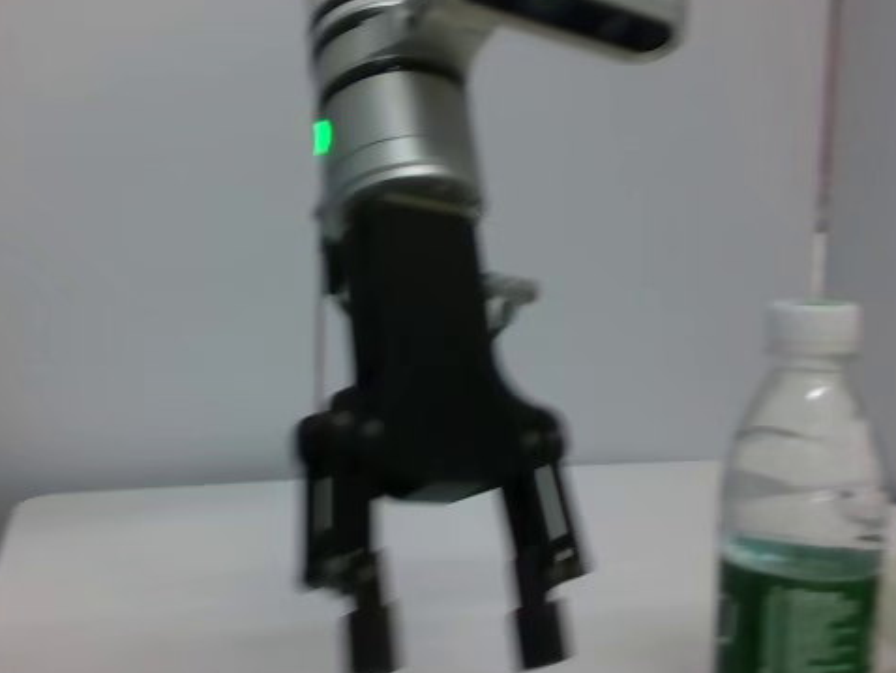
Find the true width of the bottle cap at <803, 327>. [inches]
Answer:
Looks like 0.8 in.
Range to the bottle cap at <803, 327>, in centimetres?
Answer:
It's roughly 41.4 cm from the lens.
